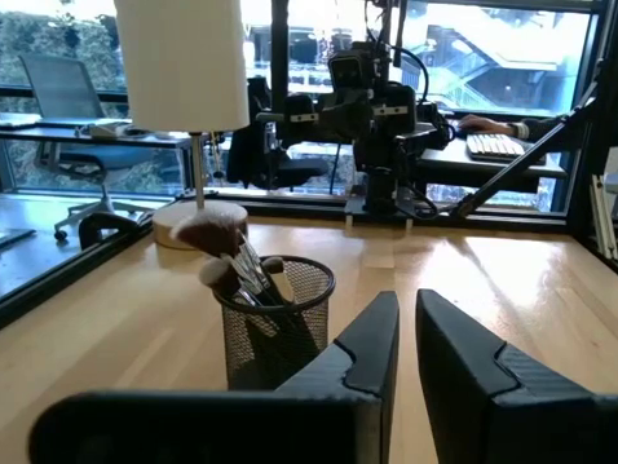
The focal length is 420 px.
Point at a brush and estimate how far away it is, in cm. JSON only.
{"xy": [206, 232], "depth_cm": 26.9}
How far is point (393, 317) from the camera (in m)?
0.086
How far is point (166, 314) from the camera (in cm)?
45.0
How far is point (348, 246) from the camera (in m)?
0.658
